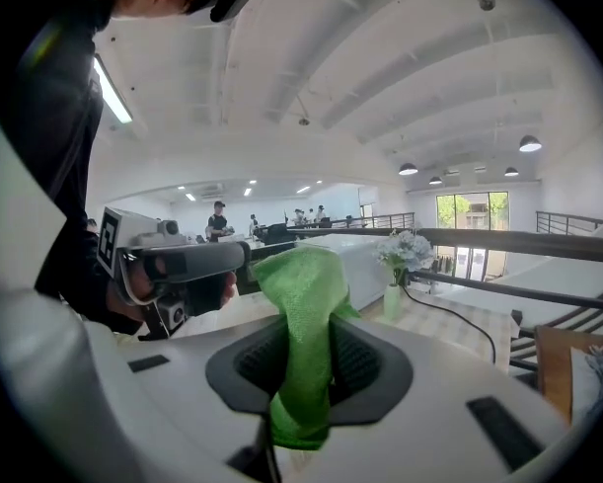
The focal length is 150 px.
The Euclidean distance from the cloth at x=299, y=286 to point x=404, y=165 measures four hundred seven centimetres.
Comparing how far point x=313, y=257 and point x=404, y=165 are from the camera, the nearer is point x=313, y=257.
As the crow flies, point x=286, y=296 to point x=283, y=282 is one centimetre.
